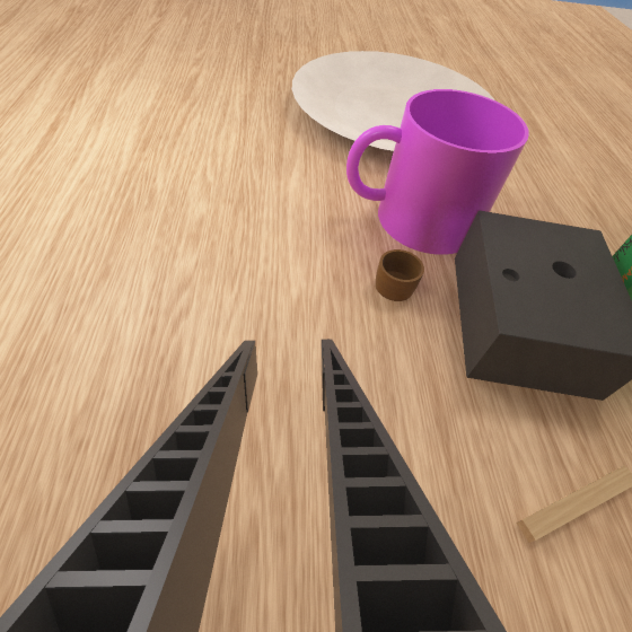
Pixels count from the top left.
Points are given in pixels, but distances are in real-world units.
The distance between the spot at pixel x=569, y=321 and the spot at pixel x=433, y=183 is 0.132 m.
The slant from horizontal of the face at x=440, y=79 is 23°.
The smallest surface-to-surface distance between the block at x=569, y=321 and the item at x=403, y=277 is 0.034 m.
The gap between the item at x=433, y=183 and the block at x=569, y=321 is 0.006 m.
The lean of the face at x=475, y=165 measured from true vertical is 0°.
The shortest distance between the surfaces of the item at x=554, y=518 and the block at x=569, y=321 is 0.047 m.
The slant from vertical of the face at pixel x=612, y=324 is 90°.
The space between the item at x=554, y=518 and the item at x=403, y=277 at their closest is 0.157 m.
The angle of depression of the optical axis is 52°.
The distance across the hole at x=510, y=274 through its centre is 0.011 m.
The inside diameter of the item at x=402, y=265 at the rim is 0.029 m.
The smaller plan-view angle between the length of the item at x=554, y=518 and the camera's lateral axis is 23°.
